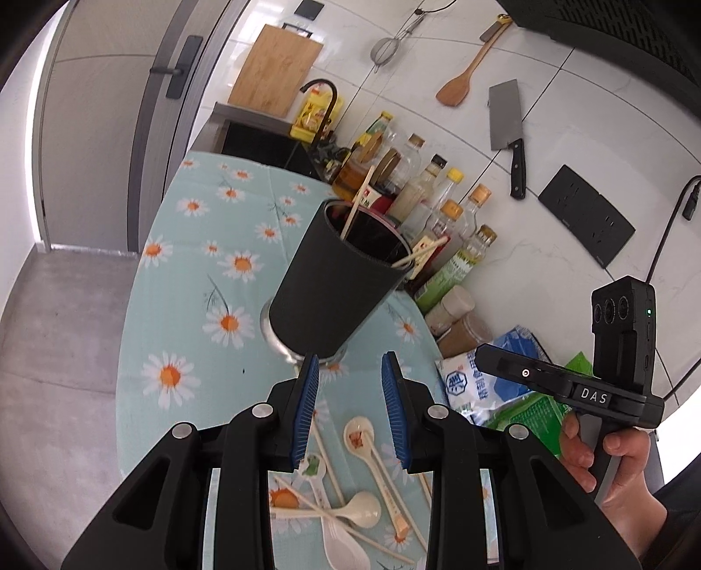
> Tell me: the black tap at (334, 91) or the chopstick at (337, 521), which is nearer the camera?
The chopstick.
